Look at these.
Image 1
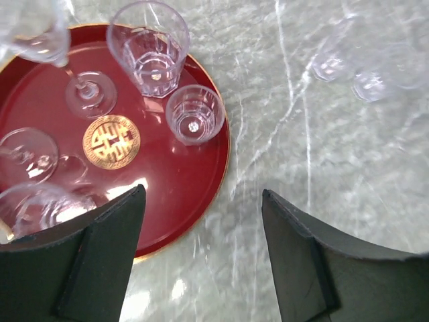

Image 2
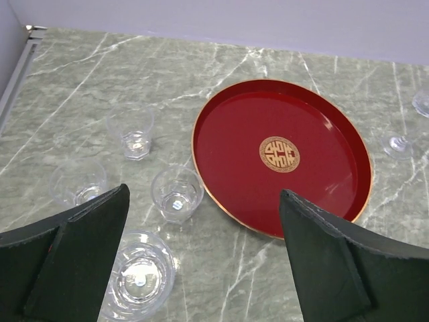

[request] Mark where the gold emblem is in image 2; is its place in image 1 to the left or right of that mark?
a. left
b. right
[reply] a.
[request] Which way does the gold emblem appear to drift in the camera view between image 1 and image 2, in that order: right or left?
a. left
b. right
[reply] b.
